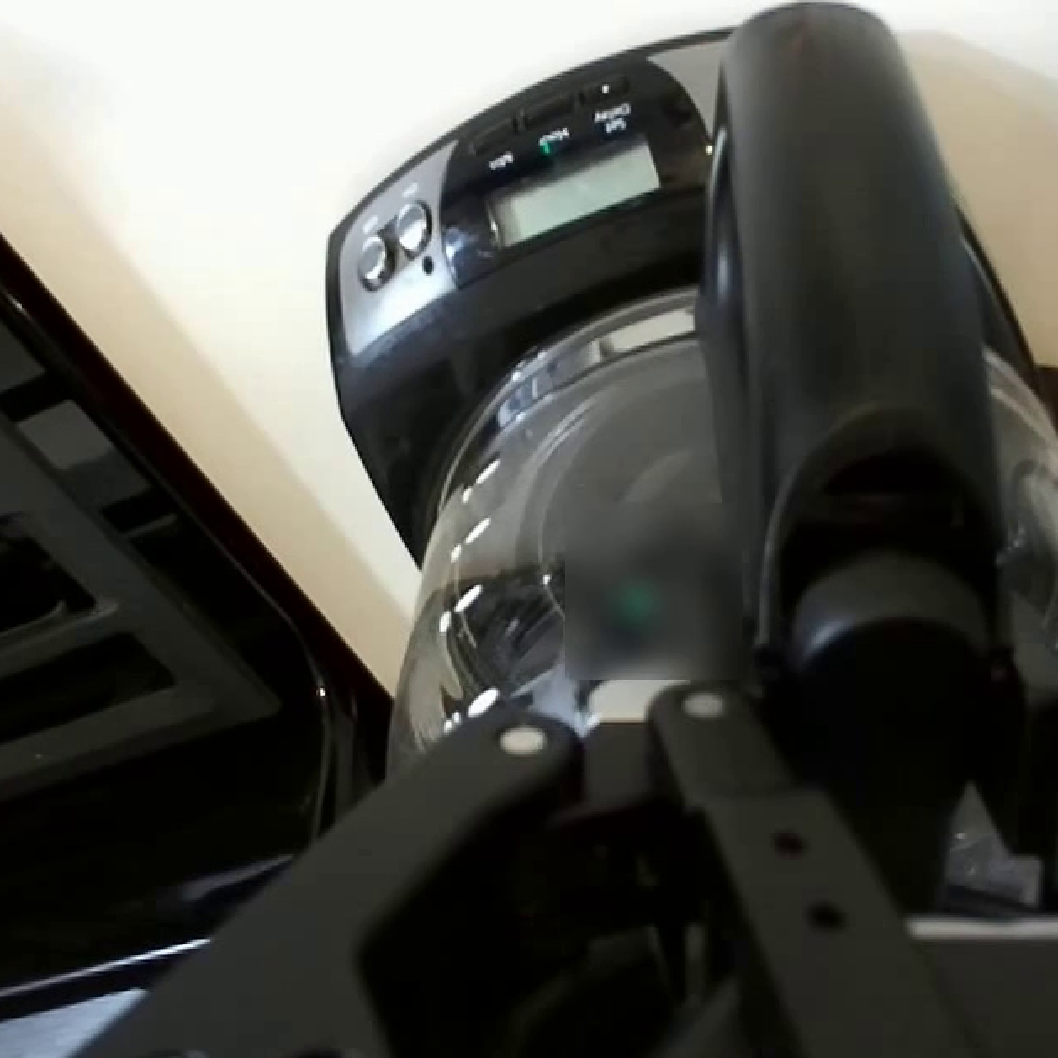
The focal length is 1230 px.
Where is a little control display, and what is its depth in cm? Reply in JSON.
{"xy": [542, 204], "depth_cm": 25.8}
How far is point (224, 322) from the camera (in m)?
0.331
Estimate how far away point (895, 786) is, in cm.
13.9
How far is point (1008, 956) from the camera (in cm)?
9.3
